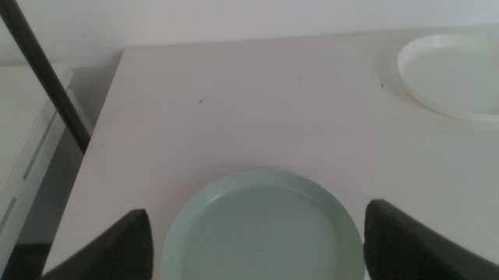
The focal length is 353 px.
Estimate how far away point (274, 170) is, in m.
0.389
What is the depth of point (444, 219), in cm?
36.1
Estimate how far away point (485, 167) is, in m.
0.406
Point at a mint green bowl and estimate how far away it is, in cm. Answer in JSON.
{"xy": [261, 227], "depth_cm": 36.1}
